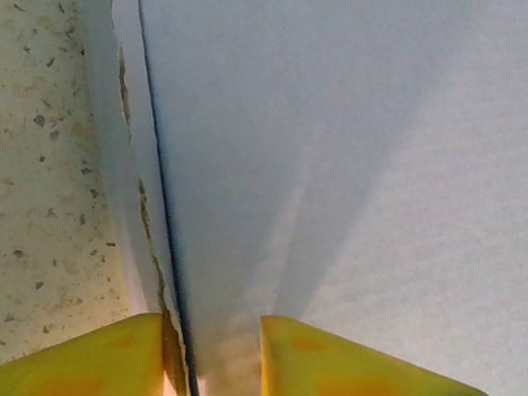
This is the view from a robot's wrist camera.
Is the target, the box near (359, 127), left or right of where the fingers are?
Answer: right
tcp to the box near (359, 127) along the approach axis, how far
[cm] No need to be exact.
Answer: 3
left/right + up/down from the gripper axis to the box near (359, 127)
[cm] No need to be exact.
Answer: right: 3, up: 3
